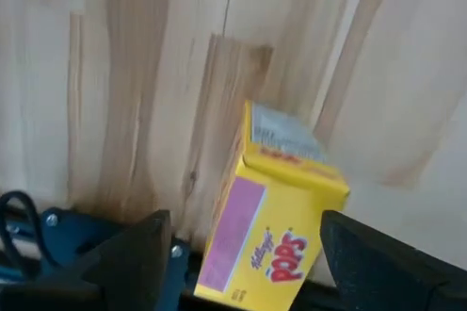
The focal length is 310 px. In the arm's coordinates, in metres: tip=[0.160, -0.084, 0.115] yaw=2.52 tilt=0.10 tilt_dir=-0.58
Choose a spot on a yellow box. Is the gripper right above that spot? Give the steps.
Yellow box: at (281, 187)
Where the gripper would land: (251, 211)
Offset right in the picture: about 0.011 m
Offset up in the picture: about 0.010 m
Picture right, in the arm's axes = (cos(yaw), sin(yaw)) = (cos(2.52), sin(2.52)) = (-0.813, 0.582)
Picture up, in the arm's axes = (-sin(yaw), cos(yaw)) = (-0.582, -0.813)
Move = offset right * picture right + offset up * picture up = 0.011 * (-0.813, 0.582) + 0.010 * (-0.582, -0.813) = (-0.015, -0.002) m
New position = tip + move = (0.160, -0.084) + (-0.015, -0.002) = (0.145, -0.086) m
Distance to move = sqrt((-0.015)^2 + (-0.002)^2) = 0.015 m
Lined up (within 0.02 m)? 0.015 < 0.02, so yes
